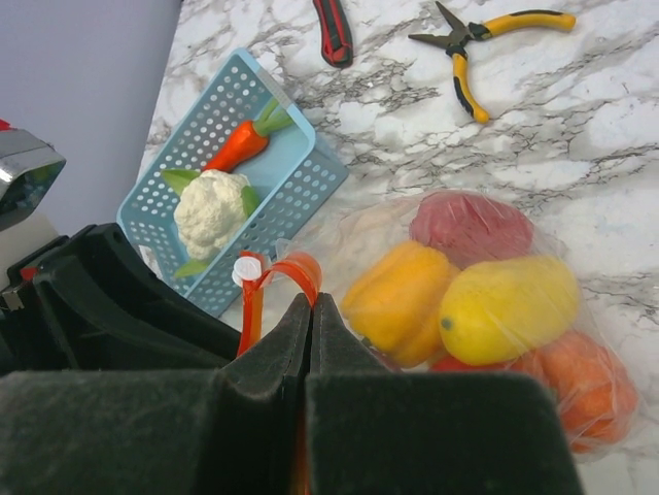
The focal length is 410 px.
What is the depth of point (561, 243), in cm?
32.9
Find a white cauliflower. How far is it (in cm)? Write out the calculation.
Location: (209, 216)
Endpoints: (183, 242), (240, 174)
Apparent span = √((240 - 183)² + (242 - 174)²) = 89 px
Actual span ≈ 10.7 cm
Depth = focal length · actual span / apparent span = 410 · 10.7 / 89 = 49.3 cm
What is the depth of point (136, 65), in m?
0.758
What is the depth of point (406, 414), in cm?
3.4
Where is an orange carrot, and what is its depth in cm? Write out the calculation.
Location: (250, 138)
Endpoints: (233, 130), (256, 154)
Apparent span = √((256 - 233)² + (154 - 130)²) = 33 px
Actual span ≈ 4.1 cm
Depth = focal length · actual span / apparent span = 410 · 4.1 / 33 = 50.9 cm
